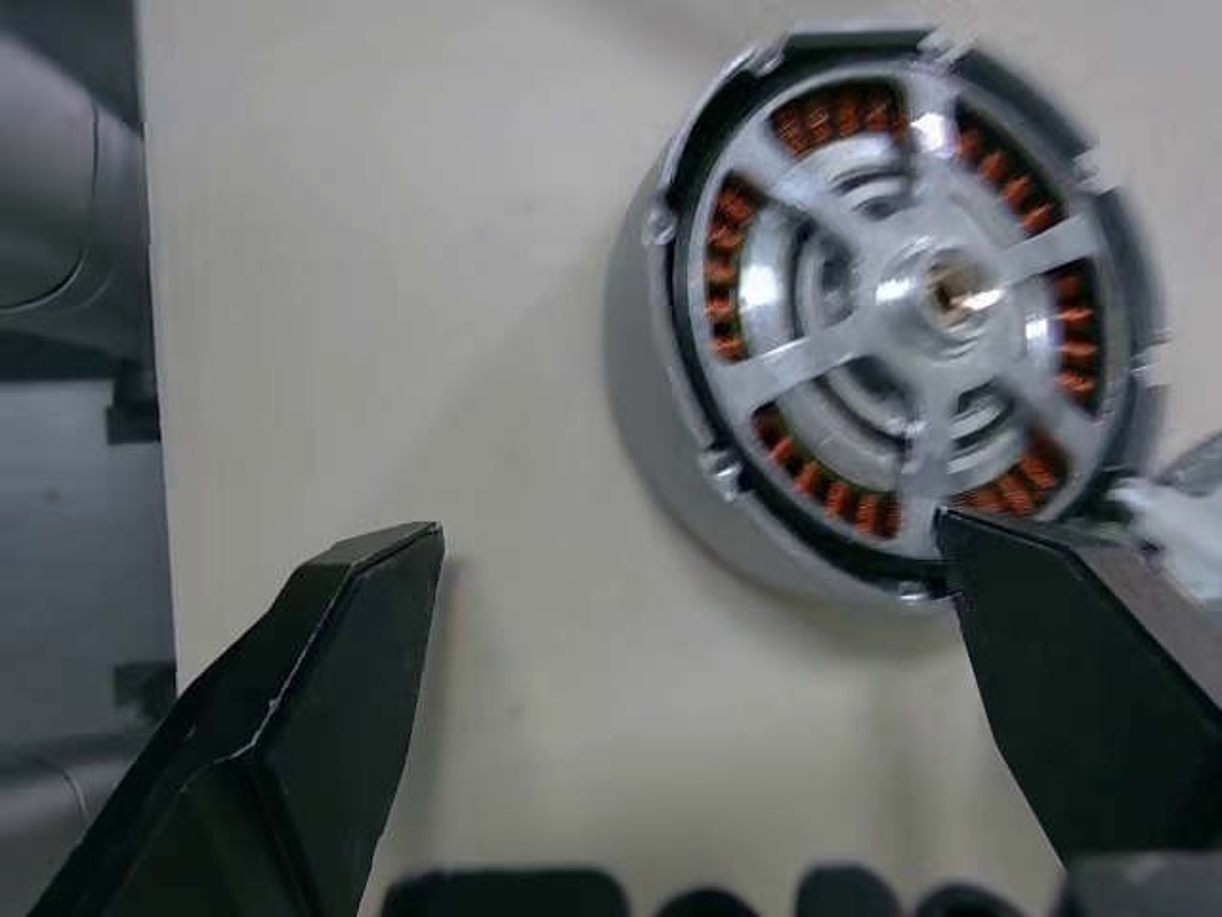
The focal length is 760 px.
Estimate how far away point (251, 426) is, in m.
0.104
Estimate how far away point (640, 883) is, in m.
0.104
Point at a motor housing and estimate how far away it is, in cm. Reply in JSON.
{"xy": [671, 449], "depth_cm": 10.9}
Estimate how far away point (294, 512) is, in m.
0.106
